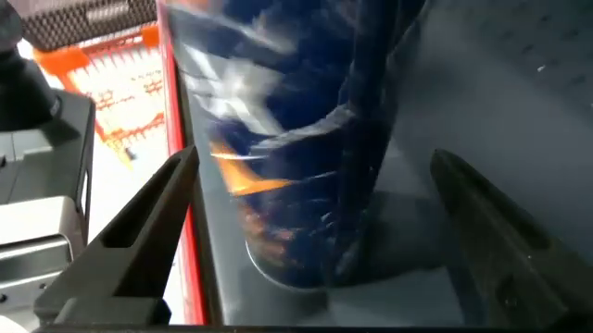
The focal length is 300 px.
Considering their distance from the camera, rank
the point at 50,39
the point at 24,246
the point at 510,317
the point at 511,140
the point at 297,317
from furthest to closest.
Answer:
1. the point at 50,39
2. the point at 24,246
3. the point at 511,140
4. the point at 297,317
5. the point at 510,317

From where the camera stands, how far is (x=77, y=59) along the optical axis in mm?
601

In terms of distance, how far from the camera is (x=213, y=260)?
0.598 ft

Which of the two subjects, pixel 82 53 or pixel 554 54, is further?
pixel 82 53

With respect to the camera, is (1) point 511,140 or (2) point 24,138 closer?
(1) point 511,140

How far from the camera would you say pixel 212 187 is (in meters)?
0.211

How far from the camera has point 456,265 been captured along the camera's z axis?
0.568 feet

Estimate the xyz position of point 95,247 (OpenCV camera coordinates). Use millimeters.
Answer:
(-50, 21, 76)

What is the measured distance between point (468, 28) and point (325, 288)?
0.292m

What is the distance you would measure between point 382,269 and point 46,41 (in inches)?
27.94

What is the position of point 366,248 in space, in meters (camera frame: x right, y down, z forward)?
(0.043, 0.050, 0.183)

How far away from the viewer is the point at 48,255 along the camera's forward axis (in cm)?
31.6

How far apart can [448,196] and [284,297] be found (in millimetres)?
107

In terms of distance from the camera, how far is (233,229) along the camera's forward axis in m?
0.193

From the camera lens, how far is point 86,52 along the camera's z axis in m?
0.599

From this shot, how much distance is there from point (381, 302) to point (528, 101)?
210 millimetres

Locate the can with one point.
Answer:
(296, 147)

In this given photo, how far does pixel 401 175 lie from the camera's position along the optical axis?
0.697 ft
